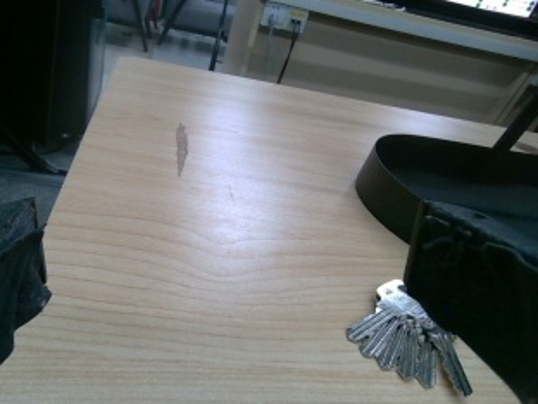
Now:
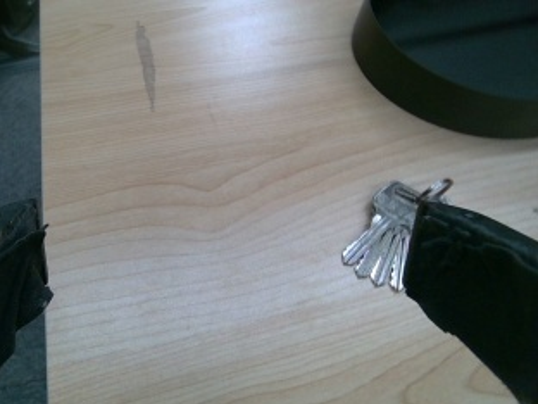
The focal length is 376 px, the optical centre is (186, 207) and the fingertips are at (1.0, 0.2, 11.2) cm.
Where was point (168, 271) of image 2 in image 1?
[163, 294]
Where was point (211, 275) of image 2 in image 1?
[208, 310]
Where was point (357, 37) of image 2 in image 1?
[361, 180]
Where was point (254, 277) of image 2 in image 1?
[254, 324]
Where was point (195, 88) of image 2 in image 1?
[219, 173]
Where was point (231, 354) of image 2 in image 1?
[218, 392]
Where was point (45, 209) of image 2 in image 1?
[54, 211]
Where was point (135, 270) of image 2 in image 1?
[130, 283]
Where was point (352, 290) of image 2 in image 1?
[357, 366]
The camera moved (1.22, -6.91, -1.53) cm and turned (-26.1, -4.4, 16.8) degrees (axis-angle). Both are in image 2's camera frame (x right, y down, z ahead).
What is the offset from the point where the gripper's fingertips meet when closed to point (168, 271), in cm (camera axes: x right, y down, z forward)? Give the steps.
Same point in image 1: (163, 294)
Lens distortion: small
Corrected for the turn = (163, 294) rotated by (26.1, 4.4, -16.8) degrees = (193, 121)
Parallax in y = 121 - 271 = -150 px
Pixels from centre = 121 - 207 = -86 px
Depth = (focal length * move down - pixels from centre * move ahead) / parallax = (376 * (-6.91) - (-86) * (-1.53)) / (-150) = (-2598.16 - 131.58) / (-150) = -2729.74 / (-150) = 18.2 cm
Right of the camera = (x - centre x) * depth / focal length = (168 - 186) * 18.2 / 376 = -0.9 cm
Down from the camera = (y - centre y) * depth / focal length = (271 - 207) * 18.2 / 376 = 3.1 cm
From the fingertips = (right, down, depth) - fingertips = (-0.9, 3.1, 18.2) - (1.0, 0.2, 11.2) = (-1.9, 2.9, 7.0) cm
Would the fingertips close on that exact spot? no
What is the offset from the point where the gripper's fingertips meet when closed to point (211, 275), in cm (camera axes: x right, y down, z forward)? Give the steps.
Same point in image 1: (208, 310)
Lens distortion: small
Corrected for the turn = (208, 310) rotated by (26.1, 4.4, -16.8) degrees = (240, 123)
Parallax in y = 123 - 275 = -152 px
Pixels from centre = 123 - 207 = -84 px
Depth = (focal length * move down - pixels from centre * move ahead) / parallax = (376 * (-6.91) - (-84) * (-1.53)) / (-152) = (-2598.16 - 128.52) / (-152) = -2726.68 / (-152) = 17.9 cm
Right of the camera = (x - centre x) * depth / focal length = (211 - 186) * 17.9 / 376 = 1.2 cm
Down from the camera = (y - centre y) * depth / focal length = (275 - 207) * 17.9 / 376 = 3.2 cm
From the fingertips = (right, down, depth) - fingertips = (1.2, 3.2, 17.9) - (1.0, 0.2, 11.2) = (0.2, 3.0, 6.7) cm
Would the fingertips close on that exact spot? no
